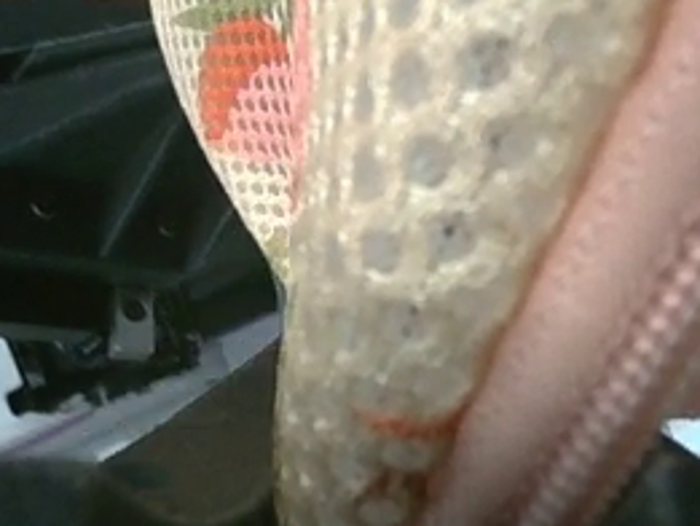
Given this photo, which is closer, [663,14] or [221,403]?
[663,14]

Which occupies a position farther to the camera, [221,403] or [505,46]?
[221,403]

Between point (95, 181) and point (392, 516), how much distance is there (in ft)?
0.54

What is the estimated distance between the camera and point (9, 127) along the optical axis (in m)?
0.21

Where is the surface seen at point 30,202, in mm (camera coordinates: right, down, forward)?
(-66, -13, 225)

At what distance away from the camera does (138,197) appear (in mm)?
231

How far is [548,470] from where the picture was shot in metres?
0.07

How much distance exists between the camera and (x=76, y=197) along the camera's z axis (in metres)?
0.23

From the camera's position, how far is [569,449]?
6.8cm

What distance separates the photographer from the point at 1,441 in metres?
0.53

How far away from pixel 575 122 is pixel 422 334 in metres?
0.02

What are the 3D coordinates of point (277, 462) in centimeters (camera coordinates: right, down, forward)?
(-0.5, 1.4, 7.9)

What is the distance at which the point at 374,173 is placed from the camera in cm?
7.0

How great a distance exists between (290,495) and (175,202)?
0.564ft

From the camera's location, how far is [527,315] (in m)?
0.07

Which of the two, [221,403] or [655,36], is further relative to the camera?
[221,403]

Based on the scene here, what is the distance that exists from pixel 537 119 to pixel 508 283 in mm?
11

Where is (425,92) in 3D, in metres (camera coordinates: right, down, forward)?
(0.005, -0.011, 0.065)

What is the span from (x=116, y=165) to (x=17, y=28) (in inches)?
1.38

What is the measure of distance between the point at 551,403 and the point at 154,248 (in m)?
0.18

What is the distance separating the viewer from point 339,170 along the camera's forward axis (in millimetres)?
73
